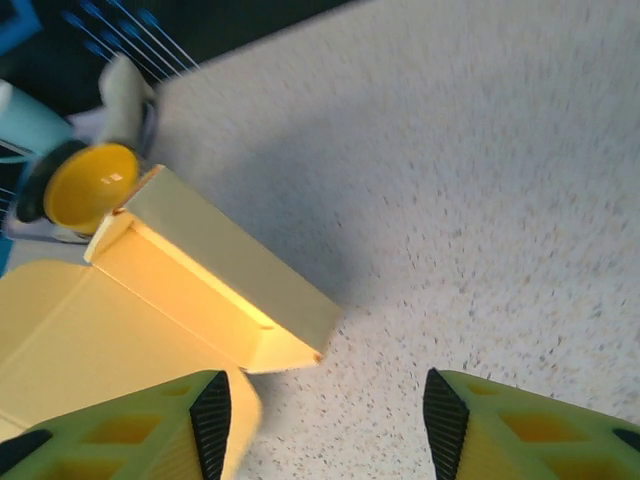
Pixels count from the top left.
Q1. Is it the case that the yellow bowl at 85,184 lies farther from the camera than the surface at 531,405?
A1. yep

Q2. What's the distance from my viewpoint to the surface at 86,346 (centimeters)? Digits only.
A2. 24.2

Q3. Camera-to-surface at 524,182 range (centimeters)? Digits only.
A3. 28.7

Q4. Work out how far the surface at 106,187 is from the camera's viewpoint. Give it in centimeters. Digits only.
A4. 46.7

